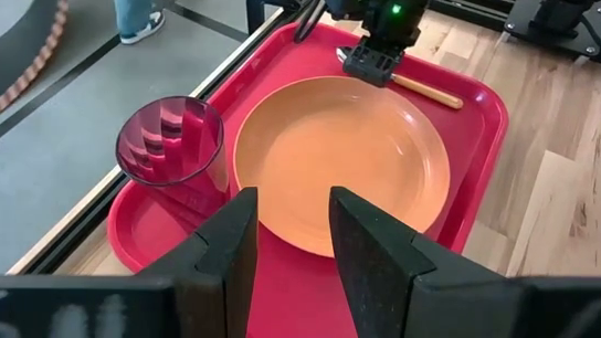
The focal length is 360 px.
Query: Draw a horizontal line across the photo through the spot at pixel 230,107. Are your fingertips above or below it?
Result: below
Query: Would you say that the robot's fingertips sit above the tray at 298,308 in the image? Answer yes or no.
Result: yes
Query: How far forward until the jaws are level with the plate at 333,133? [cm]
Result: 35.7 cm
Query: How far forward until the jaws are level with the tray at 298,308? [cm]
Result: 18.4 cm
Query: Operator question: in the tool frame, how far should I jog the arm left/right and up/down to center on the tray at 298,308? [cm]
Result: right 2.3 cm / down 22.6 cm
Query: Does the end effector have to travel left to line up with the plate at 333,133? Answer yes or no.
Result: no
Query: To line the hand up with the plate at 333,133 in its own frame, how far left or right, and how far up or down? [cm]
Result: right 7.9 cm / down 9.6 cm
